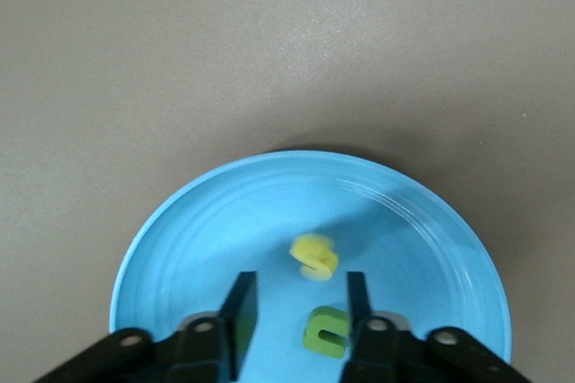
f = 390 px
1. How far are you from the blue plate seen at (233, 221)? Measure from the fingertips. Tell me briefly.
57 mm.
